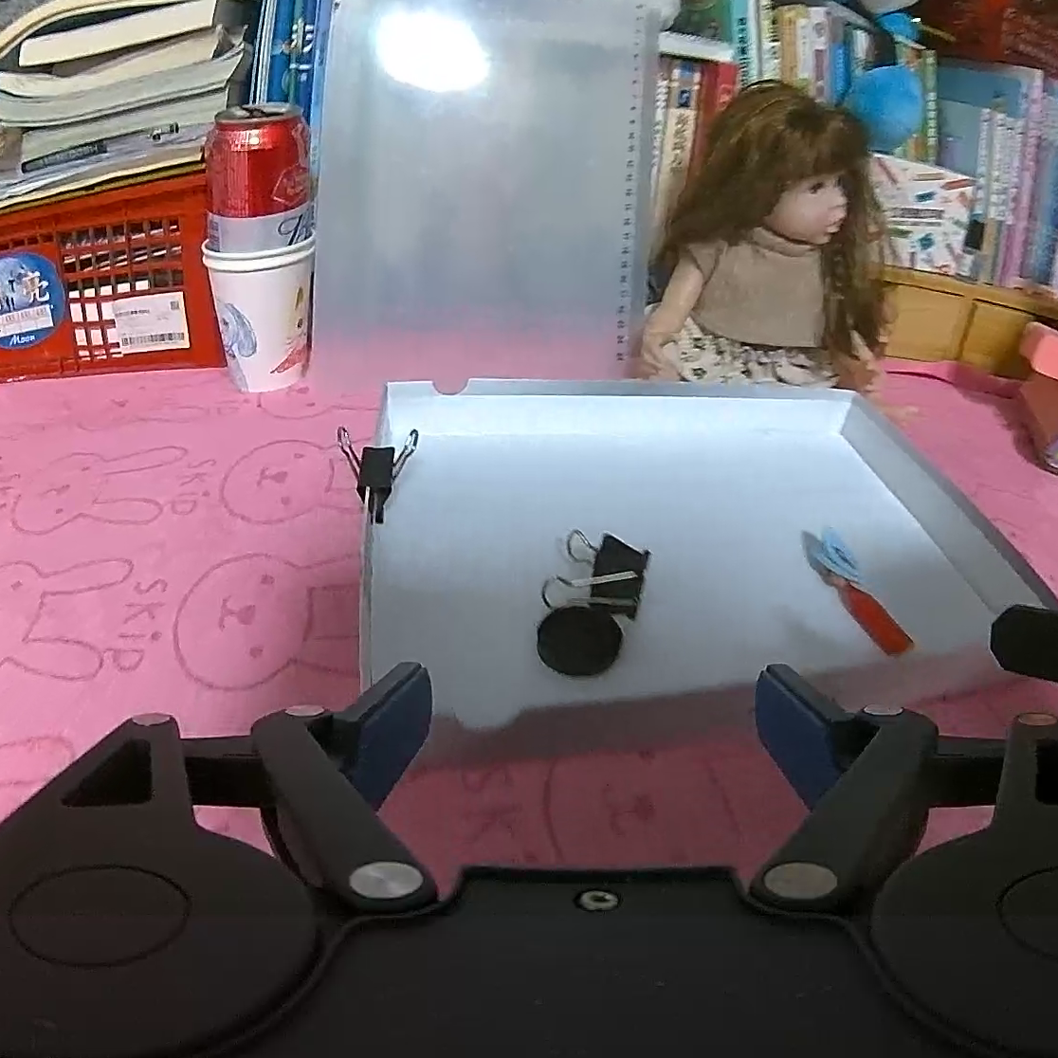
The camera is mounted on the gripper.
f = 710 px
(1) Passing an item from the spot of the black binder clip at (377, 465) to the spot of the black disc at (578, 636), which image direction does it move: left or right?
Solution: right
(2) Turn the photo upside down with a half-turn. Is the doll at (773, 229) then to the right or left of the black disc?
Solution: left
(3) Where should a robot be, right or left of the doll, to push it away from the side edge of the picture it's nearest?
Solution: right
(4) Does the black binder clip fall short of being as close to the camera as the doll?
Solution: no
